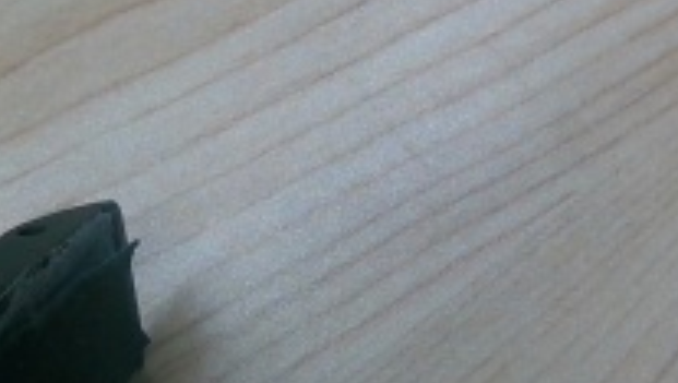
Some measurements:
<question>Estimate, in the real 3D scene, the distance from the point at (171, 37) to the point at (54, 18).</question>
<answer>About 2.1 centimeters.</answer>
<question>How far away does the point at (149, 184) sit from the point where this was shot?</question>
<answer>About 11.2 centimeters.</answer>
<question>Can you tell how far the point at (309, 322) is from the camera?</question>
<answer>About 9.9 centimeters.</answer>
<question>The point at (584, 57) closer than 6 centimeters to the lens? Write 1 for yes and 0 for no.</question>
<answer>0</answer>
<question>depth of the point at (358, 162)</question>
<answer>About 10.9 centimeters.</answer>
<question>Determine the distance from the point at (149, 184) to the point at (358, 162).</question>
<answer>About 3.2 centimeters.</answer>
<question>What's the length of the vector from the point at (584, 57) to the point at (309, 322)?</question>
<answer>About 6.1 centimeters.</answer>
